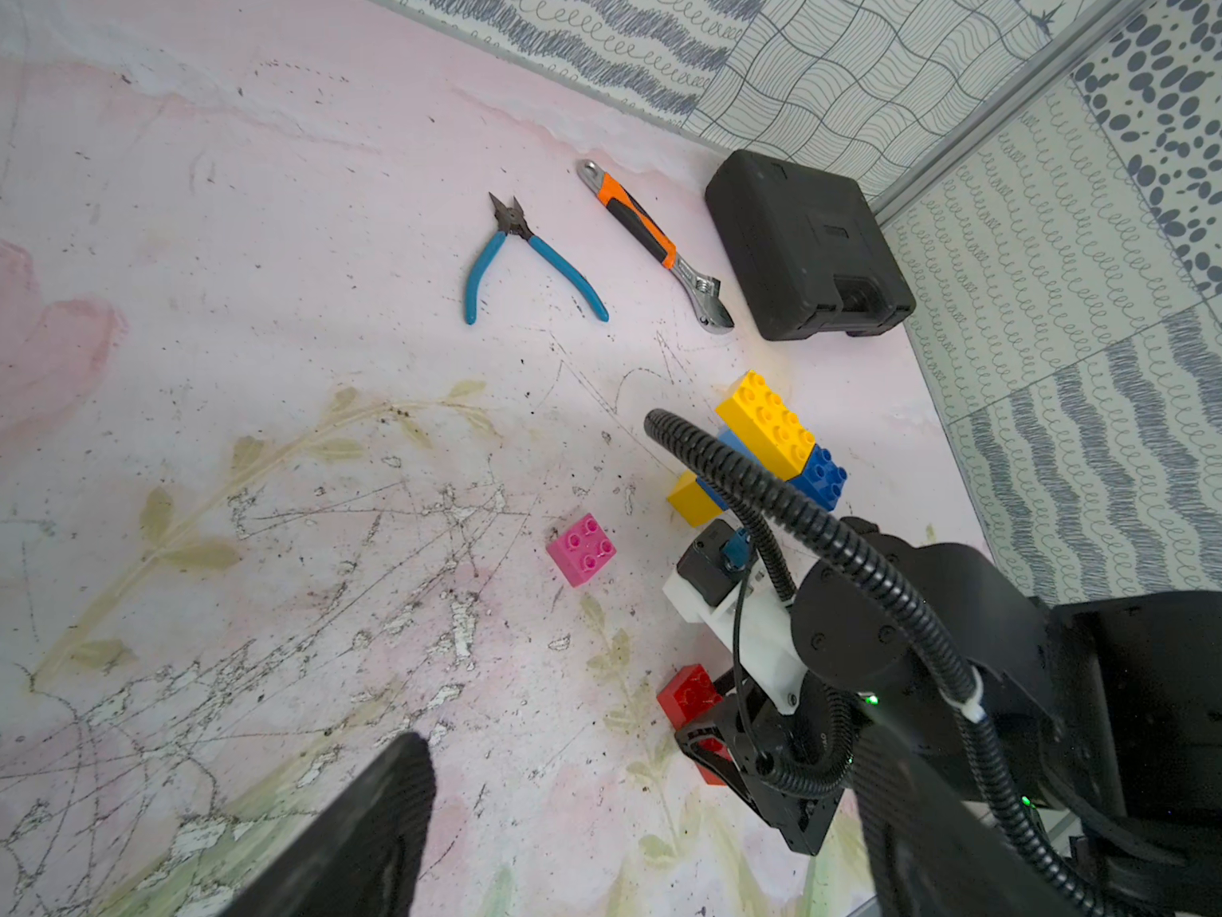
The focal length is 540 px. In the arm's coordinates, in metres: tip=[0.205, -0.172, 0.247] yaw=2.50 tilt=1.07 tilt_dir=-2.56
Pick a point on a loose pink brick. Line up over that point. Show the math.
Loose pink brick: pixel (582, 549)
Going straight down, the gripper lands at: (402, 770)
Gap right in the image ≈ 0.081 m
Gap up in the image ≈ 0.118 m
Image right, in the arm's axes = (cos(yaw), sin(yaw)) = (cos(2.50), sin(2.50)) = (-0.801, 0.598)
Image up, in the arm's axes = (-sin(yaw), cos(yaw)) = (-0.598, -0.801)
Move = gap right * image right + gap up * image up = 0.081 * (-0.801, 0.598) + 0.118 * (-0.598, -0.801) = (-0.135, -0.046) m
Goal = tip + move = (0.205, -0.172) + (-0.135, -0.046) = (0.070, -0.218) m
Length of the move = sqrt((-0.135)^2 + (-0.046)^2) = 0.143 m
Lined up before moving (within 0.02 m)? 0.143 >= 0.02, so no
